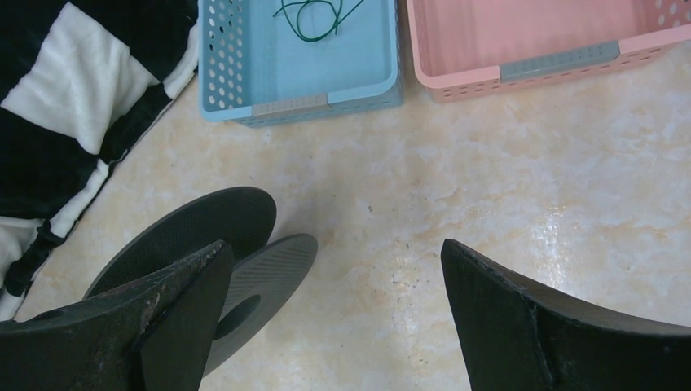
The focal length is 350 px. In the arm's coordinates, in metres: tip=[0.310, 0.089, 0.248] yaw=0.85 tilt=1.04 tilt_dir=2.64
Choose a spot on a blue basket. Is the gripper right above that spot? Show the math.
Blue basket: at (277, 79)
Spot straight below the gripper: (415, 246)
Offset right in the image ≈ -0.161 m
Offset up in the image ≈ 0.202 m
Image right, in the arm's axes = (cos(yaw), sin(yaw)) = (cos(0.85), sin(0.85)) = (0.660, 0.751)
Image up, in the arm's axes = (-sin(yaw), cos(yaw)) = (-0.751, 0.660)
Move = offset right × image right + offset up × image up = -0.161 × (0.660, 0.751) + 0.202 × (-0.751, 0.660) = (-0.258, 0.012) m
New position = tip + move = (0.310, 0.089) + (-0.258, 0.012) = (0.052, 0.101) m
Distance to move = √((-0.258)² + 0.012²) = 0.258 m
Lined up (within 0.02 m)? 0.258 ≥ 0.02, so no
